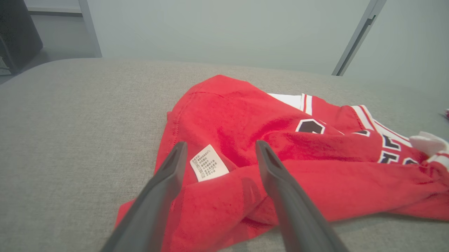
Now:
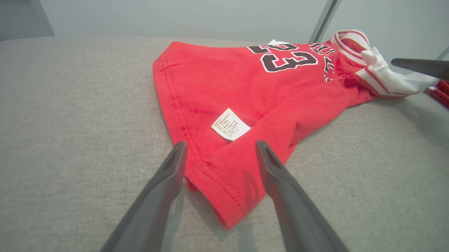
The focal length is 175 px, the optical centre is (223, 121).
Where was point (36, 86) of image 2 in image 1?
[93, 105]
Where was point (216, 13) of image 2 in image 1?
[244, 40]
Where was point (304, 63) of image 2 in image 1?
moved
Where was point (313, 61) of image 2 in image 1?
moved
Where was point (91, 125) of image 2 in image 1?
[139, 144]
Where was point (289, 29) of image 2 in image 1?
[315, 56]
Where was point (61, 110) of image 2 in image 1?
[115, 128]
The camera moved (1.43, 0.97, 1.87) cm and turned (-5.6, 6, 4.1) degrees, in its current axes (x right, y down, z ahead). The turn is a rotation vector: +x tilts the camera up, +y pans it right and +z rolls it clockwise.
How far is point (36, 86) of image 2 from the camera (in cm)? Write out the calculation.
In image 1: (93, 105)
Lens distortion: too large to triangulate
Depth: about 18.1 cm
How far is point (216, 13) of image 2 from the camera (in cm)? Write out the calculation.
In image 1: (244, 40)
Lens distortion: small
Without the rotation = (244, 40) rotated by (5.6, -6, -4.1) degrees = (219, 18)
Disparity in y = 18 - 13 = 5 px, too small to triangulate
Depth: about 59.6 cm
